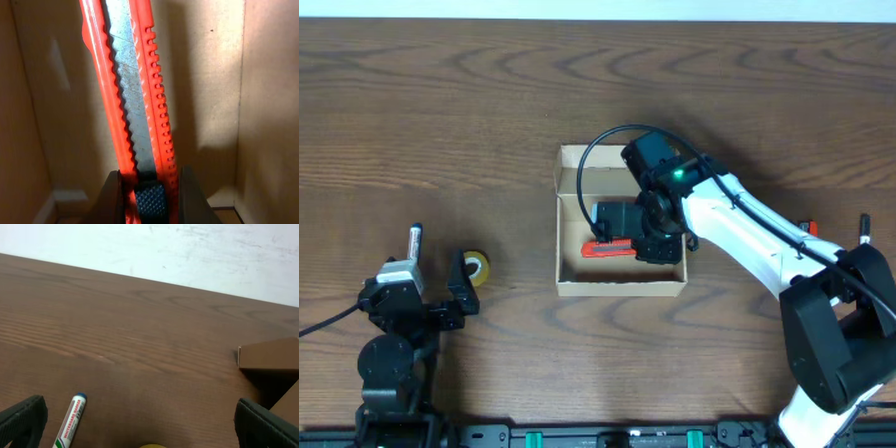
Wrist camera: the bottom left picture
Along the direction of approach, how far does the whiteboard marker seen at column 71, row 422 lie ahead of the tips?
I'd say 8.3cm.
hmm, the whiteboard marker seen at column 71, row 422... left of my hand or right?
For the whiteboard marker seen at column 71, row 422, it's left.
